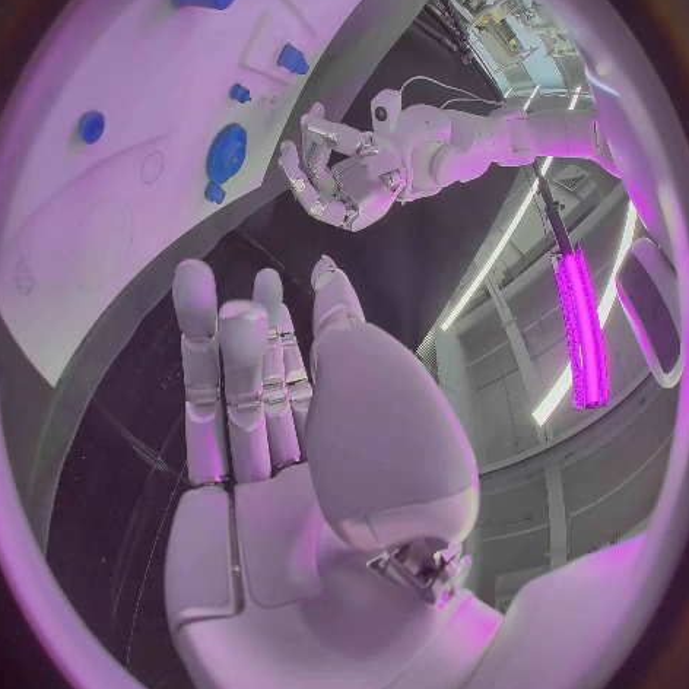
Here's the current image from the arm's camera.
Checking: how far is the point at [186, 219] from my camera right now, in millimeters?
169 mm

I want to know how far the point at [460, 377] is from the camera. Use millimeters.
2213 mm

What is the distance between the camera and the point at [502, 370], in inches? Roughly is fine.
83 in

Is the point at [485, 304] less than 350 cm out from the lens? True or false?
true

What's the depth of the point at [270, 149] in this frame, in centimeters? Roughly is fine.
27 cm

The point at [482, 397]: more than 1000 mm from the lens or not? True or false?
true

